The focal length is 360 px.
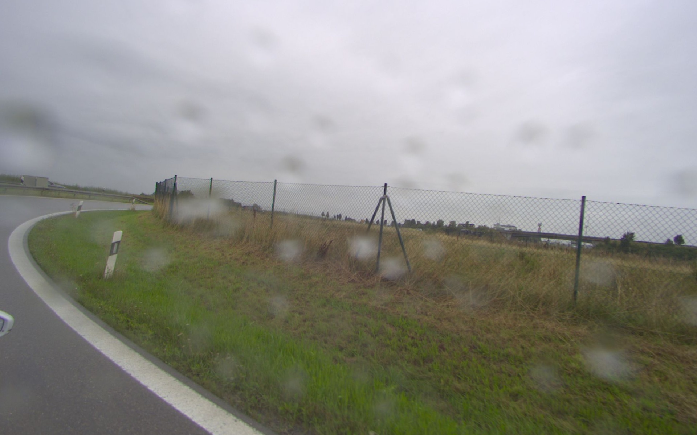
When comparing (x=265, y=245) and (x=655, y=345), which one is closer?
(x=655, y=345)

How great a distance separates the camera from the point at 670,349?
4611 mm

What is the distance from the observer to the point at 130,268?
320 inches

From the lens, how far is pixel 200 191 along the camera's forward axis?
11655 mm

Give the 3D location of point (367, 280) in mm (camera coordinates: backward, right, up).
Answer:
(-6756, 334, -974)

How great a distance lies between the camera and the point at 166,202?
15.1 m

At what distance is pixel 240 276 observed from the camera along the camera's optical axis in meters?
7.69

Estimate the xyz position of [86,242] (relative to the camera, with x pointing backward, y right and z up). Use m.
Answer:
(-10.71, -7.89, -0.45)

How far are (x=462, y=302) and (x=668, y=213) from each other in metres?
3.00

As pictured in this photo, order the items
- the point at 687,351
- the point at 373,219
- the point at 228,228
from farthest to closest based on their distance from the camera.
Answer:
the point at 228,228, the point at 373,219, the point at 687,351

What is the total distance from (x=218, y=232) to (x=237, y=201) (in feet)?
3.89

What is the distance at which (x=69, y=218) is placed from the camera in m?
15.8

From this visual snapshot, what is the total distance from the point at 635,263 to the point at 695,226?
2696 cm

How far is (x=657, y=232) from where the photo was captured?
16.3ft

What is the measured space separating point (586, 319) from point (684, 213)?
186 centimetres

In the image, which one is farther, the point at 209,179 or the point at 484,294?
the point at 209,179

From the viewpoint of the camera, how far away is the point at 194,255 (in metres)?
9.22

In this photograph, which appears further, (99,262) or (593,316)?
(99,262)

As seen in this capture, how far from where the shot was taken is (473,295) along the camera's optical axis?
19.2ft

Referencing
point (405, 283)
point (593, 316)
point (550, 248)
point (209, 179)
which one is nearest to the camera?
point (593, 316)

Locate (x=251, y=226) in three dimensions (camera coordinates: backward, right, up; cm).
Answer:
(-961, -265, 2)

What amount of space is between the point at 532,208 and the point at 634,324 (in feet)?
6.78

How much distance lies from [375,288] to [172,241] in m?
7.29
